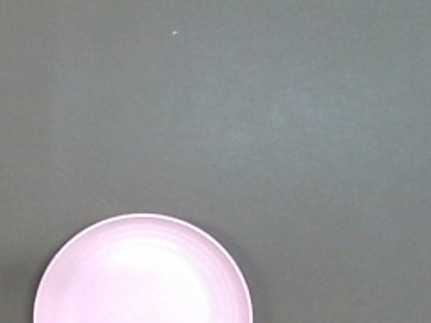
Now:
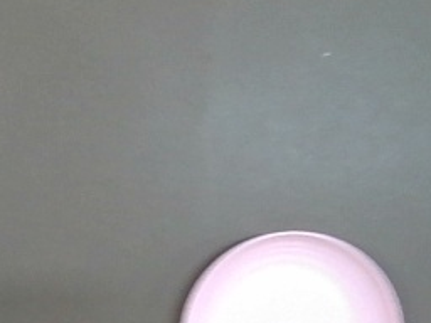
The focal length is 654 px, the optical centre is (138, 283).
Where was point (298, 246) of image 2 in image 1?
[149, 228]
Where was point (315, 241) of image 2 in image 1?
[168, 223]
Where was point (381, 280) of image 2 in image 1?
[231, 261]
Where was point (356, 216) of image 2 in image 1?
[209, 197]
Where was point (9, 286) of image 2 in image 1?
out of view
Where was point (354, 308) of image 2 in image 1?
[208, 290]
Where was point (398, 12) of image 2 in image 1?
out of view
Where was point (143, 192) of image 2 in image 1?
out of view
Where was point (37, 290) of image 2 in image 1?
out of view
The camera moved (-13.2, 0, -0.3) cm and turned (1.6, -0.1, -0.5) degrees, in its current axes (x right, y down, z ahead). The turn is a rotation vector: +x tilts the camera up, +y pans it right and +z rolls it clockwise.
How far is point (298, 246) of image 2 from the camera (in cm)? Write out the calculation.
Match in image 1: (149, 228)
Lens distortion: small
With the camera's turn undone = (149, 228) rotated by (-1.6, 0.1, 0.5) degrees = (151, 246)
Shift in x = 151 − 298 = -147 px
Pixels from centre = 151 − 138 = 13 px
Depth = (focal length × move right − pixels from centre × move ahead) ÷ shift = (654 × (-13.2) − 13 × (-0.3)) ÷ (-147) = (-8632.8 − (-3.9)) ÷ (-147) = -8628.9 ÷ (-147) = 58.7 cm
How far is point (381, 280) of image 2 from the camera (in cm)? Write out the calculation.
Match in image 1: (231, 261)
Lens distortion: small
With the camera's turn undone = (231, 261) rotated by (-1.6, 0.1, 0.5) degrees = (232, 280)
Shift in x = 232 − 381 = -149 px
Pixels from centre = 232 − 138 = 94 px
Depth = (focal length × move right − pixels from centre × move ahead) ÷ shift = (654 × (-13.2) − 94 × (-0.3)) ÷ (-149) = (-8632.8 − (-28.2)) ÷ (-149) = -8604.6 ÷ (-149) = 57.7 cm
